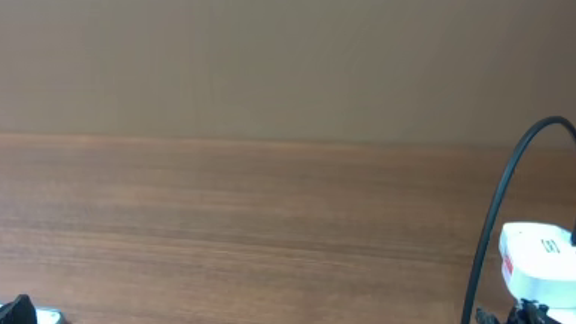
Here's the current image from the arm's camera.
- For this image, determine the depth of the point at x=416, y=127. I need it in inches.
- 24.3 in
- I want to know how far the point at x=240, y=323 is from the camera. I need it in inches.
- 13.8 in
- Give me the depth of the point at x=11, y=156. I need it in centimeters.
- 62.8 cm
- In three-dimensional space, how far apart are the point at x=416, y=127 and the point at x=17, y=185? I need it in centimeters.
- 48.9 cm
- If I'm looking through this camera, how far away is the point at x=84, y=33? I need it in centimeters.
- 62.2 cm
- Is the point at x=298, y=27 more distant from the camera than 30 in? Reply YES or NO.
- NO
